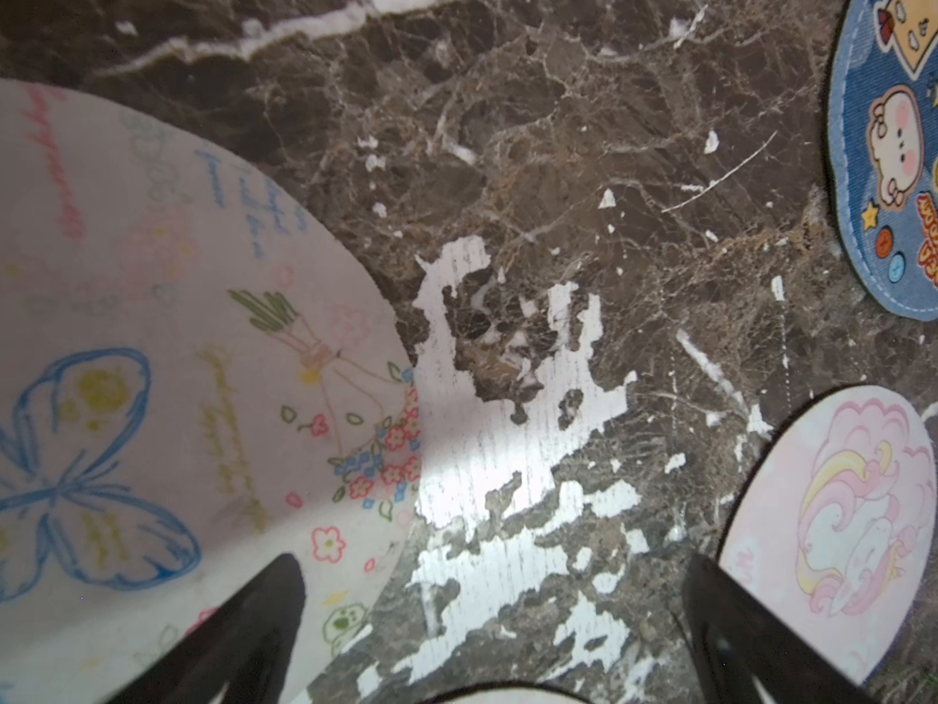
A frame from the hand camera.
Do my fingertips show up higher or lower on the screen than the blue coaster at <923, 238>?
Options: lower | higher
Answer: lower
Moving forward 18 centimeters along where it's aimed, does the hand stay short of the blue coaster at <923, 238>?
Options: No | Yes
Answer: No
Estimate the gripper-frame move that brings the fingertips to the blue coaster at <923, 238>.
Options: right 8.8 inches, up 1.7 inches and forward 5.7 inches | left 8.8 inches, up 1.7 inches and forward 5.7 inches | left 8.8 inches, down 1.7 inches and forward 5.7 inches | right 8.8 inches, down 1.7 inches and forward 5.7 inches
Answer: right 8.8 inches, up 1.7 inches and forward 5.7 inches
